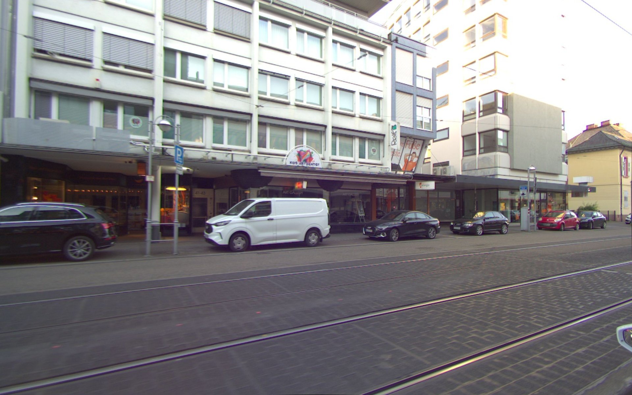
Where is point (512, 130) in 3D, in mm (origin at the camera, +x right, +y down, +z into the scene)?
(17119, -5897, 28579)

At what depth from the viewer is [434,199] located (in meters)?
27.2

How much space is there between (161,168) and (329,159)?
8.90 meters

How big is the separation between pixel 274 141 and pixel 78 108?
8.64 metres

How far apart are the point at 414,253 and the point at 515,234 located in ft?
37.8

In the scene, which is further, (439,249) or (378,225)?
(378,225)

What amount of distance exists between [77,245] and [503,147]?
31158mm

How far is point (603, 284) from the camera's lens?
604cm

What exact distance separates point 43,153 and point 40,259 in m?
4.88

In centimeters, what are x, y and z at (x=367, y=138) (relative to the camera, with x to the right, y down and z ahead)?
(317, -382, 2108)

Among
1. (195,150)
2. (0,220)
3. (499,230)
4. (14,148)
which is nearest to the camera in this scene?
(0,220)

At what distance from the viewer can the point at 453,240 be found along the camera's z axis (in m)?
15.1

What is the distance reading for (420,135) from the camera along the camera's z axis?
23.1 m

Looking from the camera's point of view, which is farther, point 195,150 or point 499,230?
point 499,230

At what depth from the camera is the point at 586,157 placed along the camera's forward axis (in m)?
42.5

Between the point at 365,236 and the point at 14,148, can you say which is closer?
the point at 14,148

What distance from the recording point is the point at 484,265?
798 centimetres

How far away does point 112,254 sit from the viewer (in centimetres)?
1016

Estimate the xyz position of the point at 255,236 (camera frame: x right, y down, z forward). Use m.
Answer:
(-2.35, 1.33, 12.09)

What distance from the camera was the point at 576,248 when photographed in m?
11.3

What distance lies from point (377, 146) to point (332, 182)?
5.15m

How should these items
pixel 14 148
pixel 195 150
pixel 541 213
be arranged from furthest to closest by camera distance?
pixel 541 213
pixel 195 150
pixel 14 148

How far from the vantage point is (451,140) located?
3138cm
